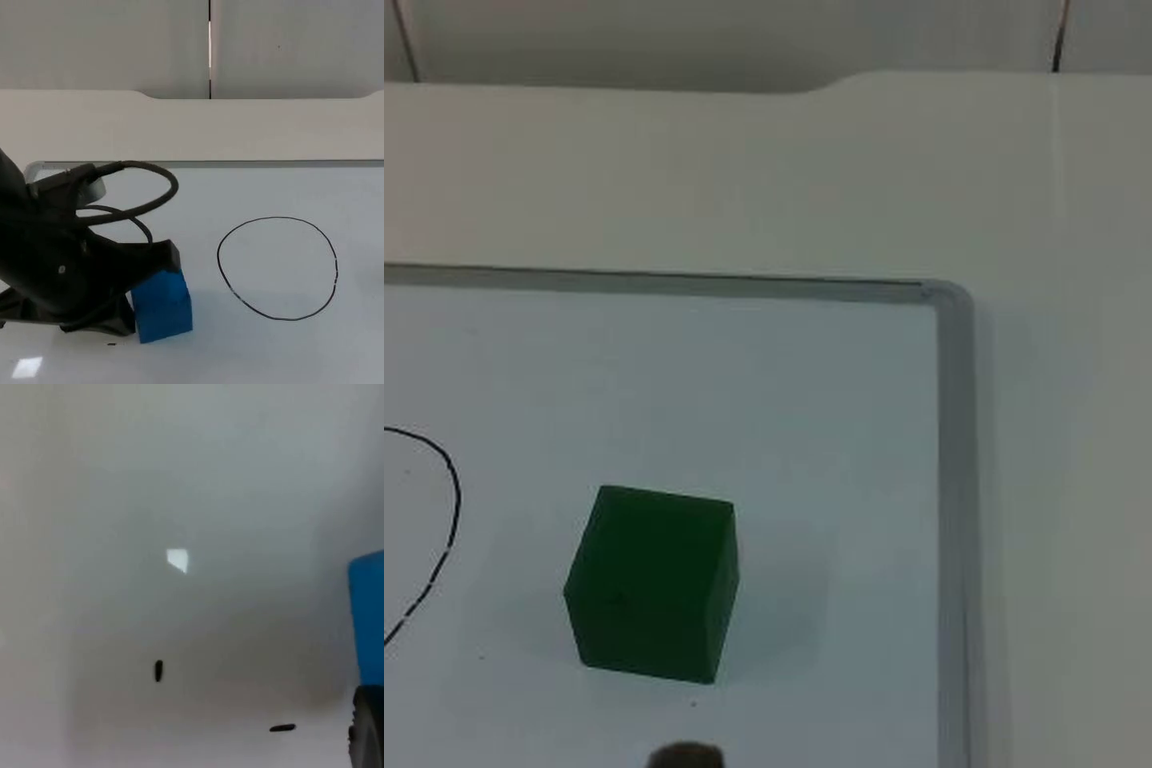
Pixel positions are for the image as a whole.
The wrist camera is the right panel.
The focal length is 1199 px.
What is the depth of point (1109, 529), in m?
0.475
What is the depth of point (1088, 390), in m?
0.529
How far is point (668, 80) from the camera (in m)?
0.754
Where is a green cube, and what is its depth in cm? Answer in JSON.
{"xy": [653, 580], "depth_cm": 39.9}
